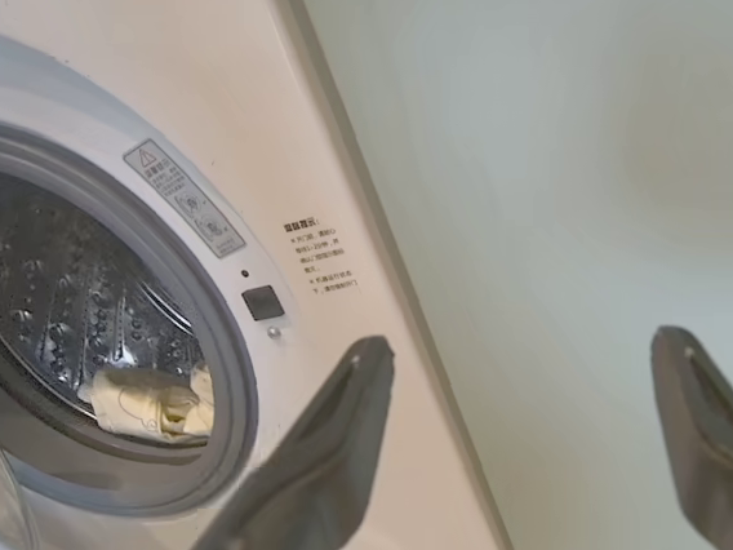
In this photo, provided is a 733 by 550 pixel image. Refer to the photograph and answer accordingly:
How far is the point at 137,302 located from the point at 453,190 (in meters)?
0.352

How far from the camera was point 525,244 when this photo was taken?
333 millimetres

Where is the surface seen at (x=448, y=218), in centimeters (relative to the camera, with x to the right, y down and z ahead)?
(4.3, -3.0, 34.1)

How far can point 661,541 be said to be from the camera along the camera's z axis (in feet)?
1.309

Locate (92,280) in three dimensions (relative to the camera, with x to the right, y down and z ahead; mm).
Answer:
(-217, 5, 576)

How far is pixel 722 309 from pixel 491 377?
0.142 meters

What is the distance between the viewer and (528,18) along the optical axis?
28.0 centimetres

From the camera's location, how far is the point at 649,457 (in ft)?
1.213

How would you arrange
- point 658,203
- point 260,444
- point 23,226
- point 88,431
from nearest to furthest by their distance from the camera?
1. point 658,203
2. point 260,444
3. point 23,226
4. point 88,431

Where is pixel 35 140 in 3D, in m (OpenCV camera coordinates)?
(-0.196, -0.081, 0.434)

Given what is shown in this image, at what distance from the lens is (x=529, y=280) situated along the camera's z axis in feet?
1.120

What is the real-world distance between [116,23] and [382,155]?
150 millimetres

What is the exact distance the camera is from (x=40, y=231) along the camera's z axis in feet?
1.852

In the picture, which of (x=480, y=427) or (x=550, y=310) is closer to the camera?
(x=550, y=310)

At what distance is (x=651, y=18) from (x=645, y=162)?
2.65 inches

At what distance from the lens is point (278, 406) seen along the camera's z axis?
47.7cm

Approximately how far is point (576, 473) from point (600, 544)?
0.220ft

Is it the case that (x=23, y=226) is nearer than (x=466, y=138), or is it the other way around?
(x=466, y=138)

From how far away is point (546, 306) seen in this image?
0.346m

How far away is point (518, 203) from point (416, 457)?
197 mm

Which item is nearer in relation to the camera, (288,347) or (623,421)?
(623,421)

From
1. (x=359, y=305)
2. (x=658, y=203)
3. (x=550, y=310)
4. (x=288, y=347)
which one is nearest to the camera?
(x=658, y=203)

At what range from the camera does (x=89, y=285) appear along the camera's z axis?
583mm
